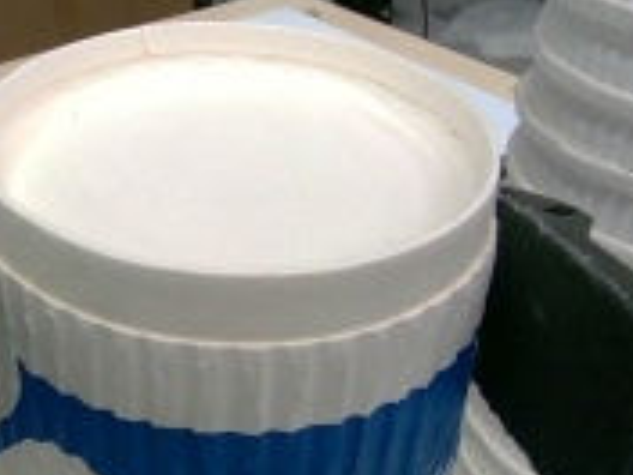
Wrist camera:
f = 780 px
[request] Measure how much further back the spot at 616,95 is relative to the spot at 426,444.
[reply] about 0.065 metres
[request] The spot at 415,124 — depth?
[reply] about 0.097 metres
[request] So how far away from us is the spot at 573,354 in this picture?
[reply] about 0.090 metres
[request] distance from camera to the spot at 447,386?
[reply] about 0.090 metres
[request] What's the depth of the spot at 307,340 in this frame?
[reply] about 0.072 metres
[request] What's the camera's distance to the spot at 390,408?
[reply] about 0.081 metres
[request] Between the spot at 426,444 and the spot at 616,95, what's the distance?
[reply] about 0.091 metres
[request] The spot at 447,386 and the spot at 573,354: distance?
[reply] about 0.013 metres
